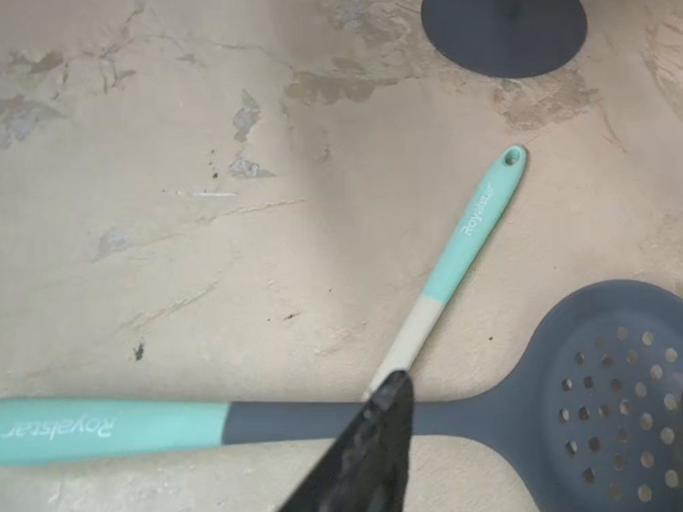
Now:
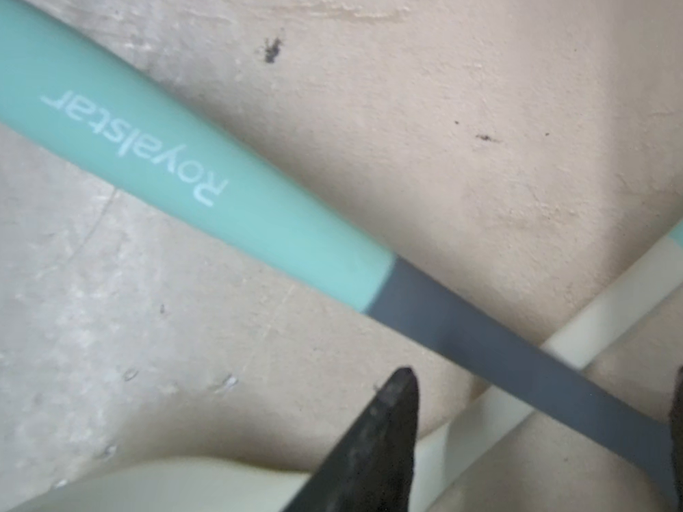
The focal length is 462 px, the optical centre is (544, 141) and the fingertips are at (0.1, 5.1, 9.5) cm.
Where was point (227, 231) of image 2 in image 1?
[122, 448]
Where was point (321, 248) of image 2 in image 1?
[184, 422]
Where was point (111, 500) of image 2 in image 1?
out of view
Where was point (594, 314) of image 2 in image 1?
[384, 366]
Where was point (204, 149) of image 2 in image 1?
[99, 409]
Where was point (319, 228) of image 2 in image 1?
[179, 413]
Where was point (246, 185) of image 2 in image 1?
[127, 414]
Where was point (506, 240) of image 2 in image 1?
[325, 364]
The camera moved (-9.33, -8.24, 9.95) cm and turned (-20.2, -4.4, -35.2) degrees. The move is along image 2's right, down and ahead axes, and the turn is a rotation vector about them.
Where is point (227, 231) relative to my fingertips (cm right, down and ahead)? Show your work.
In image 1: (122, 448)
Lens distortion: small, but non-square pixels can throw off triangulation
Estimated depth ≈ 10.4 cm
Right of the camera = (x - centre x) · depth / focal length = (227 - 544) · 10.4 / 462 = -7.1 cm
Down from the camera = (y - centre y) · depth / focal length = (231 - 141) · 10.4 / 462 = 2.0 cm
From the fingertips = (right, down, depth) - fingertips = (-7.1, 2.0, 10.4) - (0.1, 5.1, 9.5) = (-7.2, -3.1, 0.9) cm
Between the fingers? no
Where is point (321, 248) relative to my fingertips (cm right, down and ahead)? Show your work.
In image 1: (184, 422)
Lens distortion: small, but non-square pixels can throw off triangulation
Estimated depth ≈ 10.8 cm
Right of the camera ≈ -5.2 cm
Down from the camera ≈ 2.3 cm
From the fingertips = (right, down, depth) - fingertips = (-5.2, 2.3, 10.8) - (0.1, 5.1, 9.5) = (-5.3, -2.8, 1.3) cm
Between the fingers? no
